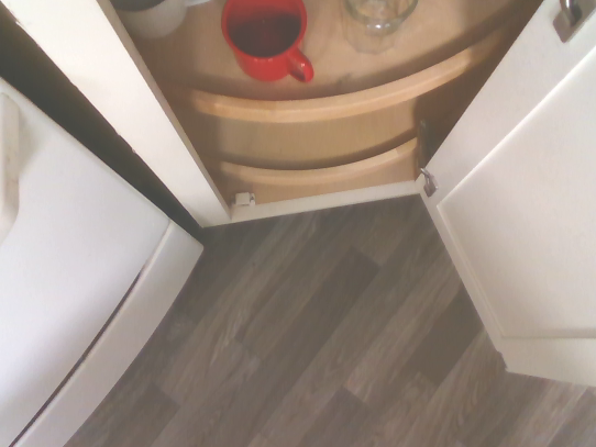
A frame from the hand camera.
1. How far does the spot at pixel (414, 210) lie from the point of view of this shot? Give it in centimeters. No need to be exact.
The camera is 116 centimeters from the spot at pixel (414, 210).
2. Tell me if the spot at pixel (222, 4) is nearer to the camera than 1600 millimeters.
Yes
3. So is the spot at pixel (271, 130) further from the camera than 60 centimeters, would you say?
Yes
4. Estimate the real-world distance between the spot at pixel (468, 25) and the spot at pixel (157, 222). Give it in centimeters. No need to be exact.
43 centimeters or so.
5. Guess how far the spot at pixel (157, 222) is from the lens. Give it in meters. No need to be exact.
The depth is 0.81 meters.
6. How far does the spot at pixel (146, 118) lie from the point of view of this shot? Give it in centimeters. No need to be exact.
Approximately 57 centimeters.
